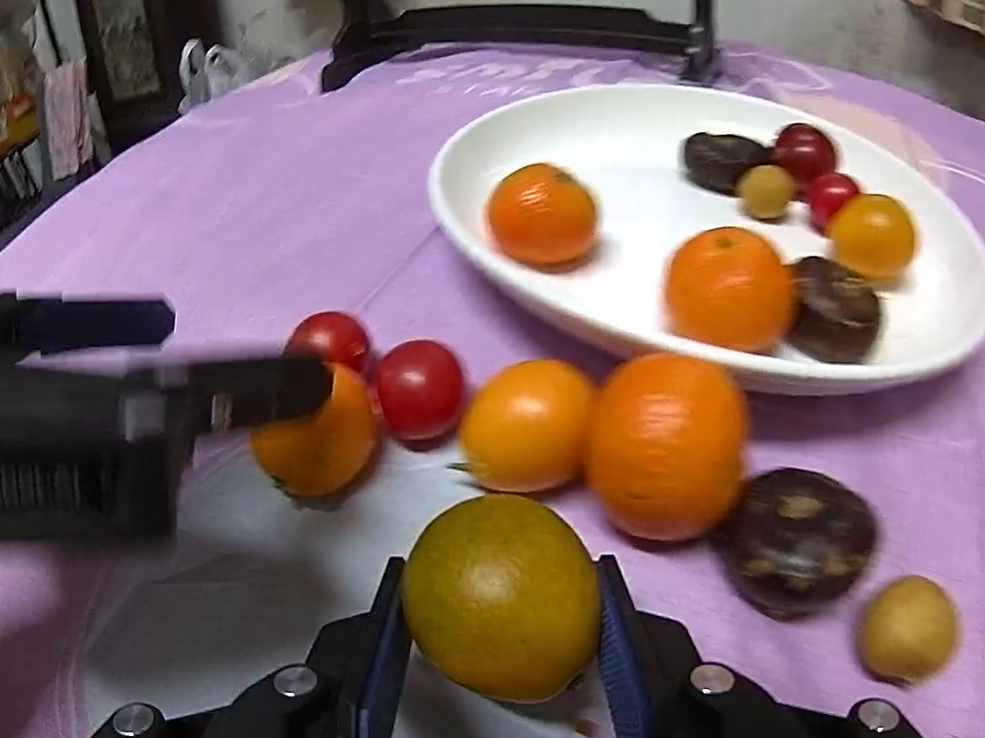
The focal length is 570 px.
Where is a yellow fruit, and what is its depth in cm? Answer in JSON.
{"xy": [501, 599], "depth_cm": 9.4}
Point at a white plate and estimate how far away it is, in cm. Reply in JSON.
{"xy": [618, 137], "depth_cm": 29.0}
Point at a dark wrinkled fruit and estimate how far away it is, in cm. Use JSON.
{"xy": [798, 537], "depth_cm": 12.1}
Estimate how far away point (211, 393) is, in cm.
9.7
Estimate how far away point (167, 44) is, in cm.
102.4
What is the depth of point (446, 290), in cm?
22.1
